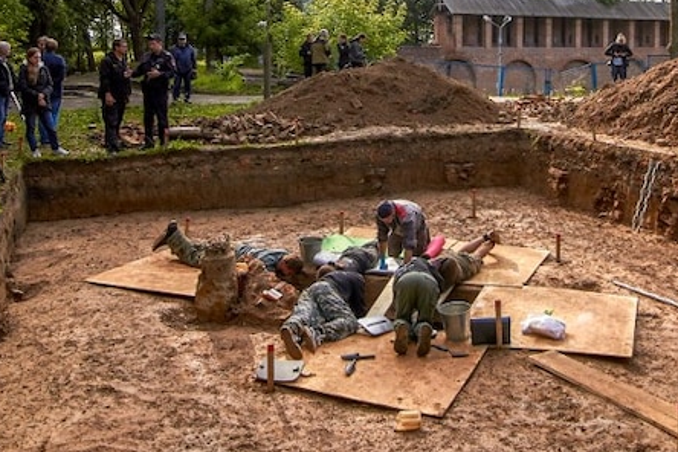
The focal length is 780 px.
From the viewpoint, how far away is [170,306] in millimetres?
7862

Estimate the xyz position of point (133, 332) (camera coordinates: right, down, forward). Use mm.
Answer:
(-1794, 921, 7216)

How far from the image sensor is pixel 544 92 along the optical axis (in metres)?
24.1

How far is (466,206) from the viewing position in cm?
1222

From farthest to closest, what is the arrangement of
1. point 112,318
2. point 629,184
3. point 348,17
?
1. point 348,17
2. point 629,184
3. point 112,318

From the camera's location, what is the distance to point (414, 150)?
1378 centimetres

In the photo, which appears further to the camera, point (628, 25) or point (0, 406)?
point (628, 25)

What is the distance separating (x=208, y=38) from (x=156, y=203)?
14807mm

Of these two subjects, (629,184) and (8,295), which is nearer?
(8,295)

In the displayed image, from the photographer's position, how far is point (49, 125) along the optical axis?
485 inches

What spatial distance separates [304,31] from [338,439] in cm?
1932

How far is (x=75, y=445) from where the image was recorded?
534 cm

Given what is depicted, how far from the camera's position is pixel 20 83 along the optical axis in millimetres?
12004

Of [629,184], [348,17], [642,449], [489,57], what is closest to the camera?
[642,449]

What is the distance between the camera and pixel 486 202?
1263cm

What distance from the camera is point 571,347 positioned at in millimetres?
6348

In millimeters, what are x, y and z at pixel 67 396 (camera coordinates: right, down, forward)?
(-1959, 1227, 6053)

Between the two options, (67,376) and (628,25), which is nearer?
(67,376)

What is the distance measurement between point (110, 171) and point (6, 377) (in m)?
6.28

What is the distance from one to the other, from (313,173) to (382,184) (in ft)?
4.01

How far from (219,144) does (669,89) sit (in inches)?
302

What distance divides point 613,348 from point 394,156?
783 centimetres

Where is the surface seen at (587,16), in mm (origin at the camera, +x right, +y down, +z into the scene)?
(10928, -9237, 32766)
